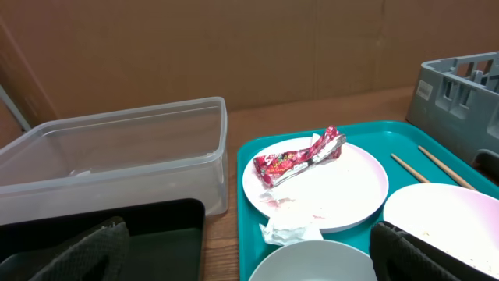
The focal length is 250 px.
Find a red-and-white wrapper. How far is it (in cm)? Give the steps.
Location: (279, 166)
Edges: (258, 174), (345, 138)
Size in pixels = sqrt((345 - 258)^2 + (174 - 138)^2) = 94 px
Actual size ≈ 13.9 cm
Distance = focal length * actual size / size in pixels = 250 * 13.9 / 94 = 37.0 cm
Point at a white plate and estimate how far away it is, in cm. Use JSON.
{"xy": [352, 176], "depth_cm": 34.7}
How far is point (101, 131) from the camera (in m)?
0.428
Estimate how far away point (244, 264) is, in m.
0.251
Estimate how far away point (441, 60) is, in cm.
43.5
